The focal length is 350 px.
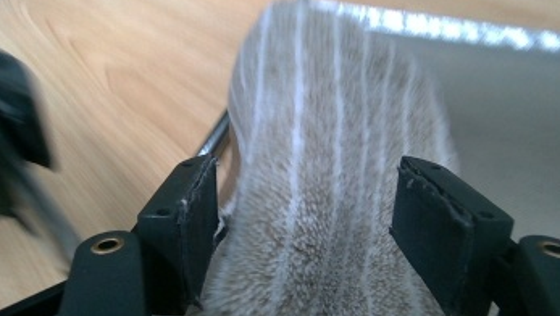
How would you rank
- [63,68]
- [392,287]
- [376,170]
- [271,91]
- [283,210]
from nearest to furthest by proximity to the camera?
[392,287] → [283,210] → [376,170] → [271,91] → [63,68]

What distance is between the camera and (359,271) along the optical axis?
0.12 metres

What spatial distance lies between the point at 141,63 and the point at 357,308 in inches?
8.39

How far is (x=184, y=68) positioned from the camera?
24.0 centimetres

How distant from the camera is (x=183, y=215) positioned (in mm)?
69

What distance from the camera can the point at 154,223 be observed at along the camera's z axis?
6.6 cm

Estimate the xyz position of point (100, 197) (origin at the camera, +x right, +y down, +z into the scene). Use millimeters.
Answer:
(-84, 19, 163)

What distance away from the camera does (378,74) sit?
227mm

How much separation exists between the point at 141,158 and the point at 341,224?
0.353 ft

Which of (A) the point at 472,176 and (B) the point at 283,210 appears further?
(A) the point at 472,176

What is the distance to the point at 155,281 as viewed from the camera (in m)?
0.07

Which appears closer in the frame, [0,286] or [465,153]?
[0,286]

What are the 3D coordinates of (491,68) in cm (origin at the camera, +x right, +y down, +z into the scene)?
(14.2, -6.0, 23.8)

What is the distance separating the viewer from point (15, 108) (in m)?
0.07

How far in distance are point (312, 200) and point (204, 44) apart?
6.59 inches

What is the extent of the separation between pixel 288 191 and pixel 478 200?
3.51 inches

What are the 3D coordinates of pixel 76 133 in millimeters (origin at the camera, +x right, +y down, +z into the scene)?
(-114, -14, 194)

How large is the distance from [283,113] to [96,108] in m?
0.11

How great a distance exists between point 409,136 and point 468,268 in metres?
0.13

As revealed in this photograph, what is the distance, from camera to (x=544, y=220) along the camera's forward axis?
15.5 cm

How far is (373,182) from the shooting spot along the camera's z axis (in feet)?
0.54

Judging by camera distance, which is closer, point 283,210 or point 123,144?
point 283,210

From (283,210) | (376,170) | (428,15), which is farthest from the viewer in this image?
(428,15)
